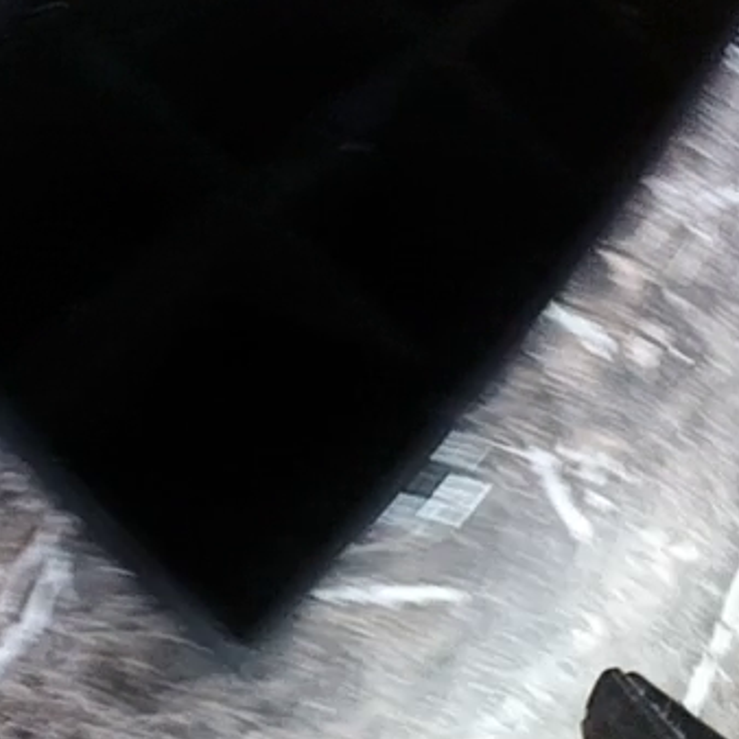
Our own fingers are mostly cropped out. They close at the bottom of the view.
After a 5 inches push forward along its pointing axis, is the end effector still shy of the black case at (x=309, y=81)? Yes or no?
yes
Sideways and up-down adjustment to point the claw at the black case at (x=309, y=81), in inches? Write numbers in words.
zero inches right, three inches up
